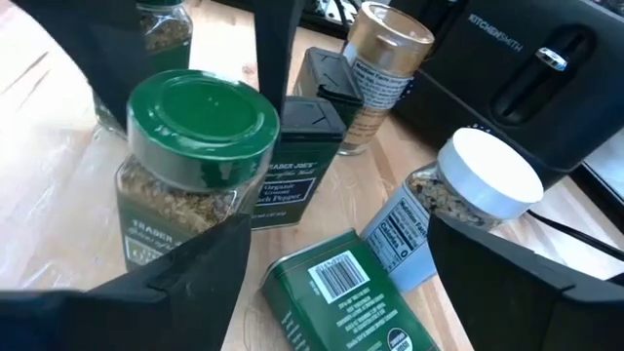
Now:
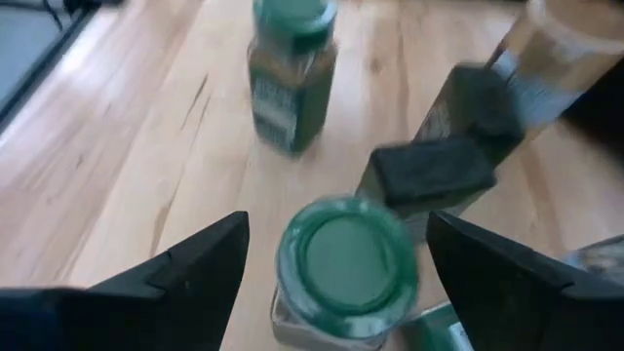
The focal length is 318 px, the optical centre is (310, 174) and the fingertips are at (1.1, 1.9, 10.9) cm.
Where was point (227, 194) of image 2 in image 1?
[62, 165]
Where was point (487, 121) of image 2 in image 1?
[334, 87]
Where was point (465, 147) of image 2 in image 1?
[318, 100]
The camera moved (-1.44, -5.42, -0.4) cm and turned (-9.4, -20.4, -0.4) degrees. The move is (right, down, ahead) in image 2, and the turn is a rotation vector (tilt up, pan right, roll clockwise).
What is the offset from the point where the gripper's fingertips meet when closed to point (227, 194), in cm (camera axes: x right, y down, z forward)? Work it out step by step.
In image 1: (62, 165)
Lens distortion: small
With the camera's turn undone = (62, 165) rotated by (9.4, 20.4, 0.4) degrees = (207, 117)
Disparity in y = 117 - 194 = -77 px
Pixels from centre = 117 - 174 = -57 px
Depth = (focal length × move down - pixels from centre × move ahead) / disparity = (318 × (-5.42) - (-57) × (-0.4)) / (-77) = (-1723.56 - 22.8) / (-77) = -1746.36 / (-77) = 22.7 cm
Right of the camera = (x - centre x) × depth / focal length = (227 - 310) × 22.7 / 318 = -5.9 cm
Down from the camera = (y - centre y) × depth / focal length = (194 - 174) × 22.7 / 318 = 1.4 cm
From the fingertips = (right, down, depth) - fingertips = (-5.9, 1.4, 22.7) - (1.1, 1.9, 10.9) = (-7.0, -0.5, 11.8) cm
Between the fingers? no
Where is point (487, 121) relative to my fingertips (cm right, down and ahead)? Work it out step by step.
In image 1: (334, 87)
Lens distortion: small
With the camera's turn undone = (334, 87) rotated by (9.4, 20.4, 0.4) degrees = (464, 15)
Disparity in y = 15 - 121 = -106 px
Pixels from centre = 15 - 174 = -159 px
Depth = (focal length × move down - pixels from centre × move ahead) / disparity = (318 × (-5.42) - (-159) × (-0.4)) / (-106) = (-1723.56 - 63.6) / (-106) = -1787.16 / (-106) = 16.9 cm
Right of the camera = (x - centre x) × depth / focal length = (487 - 310) × 16.9 / 318 = 9.4 cm
Down from the camera = (y - centre y) × depth / focal length = (121 - 174) × 16.9 / 318 = -2.8 cm
From the fingertips = (right, down, depth) - fingertips = (9.4, -2.8, 16.9) - (1.1, 1.9, 10.9) = (8.3, -4.7, 6.0) cm
Between the fingers? no
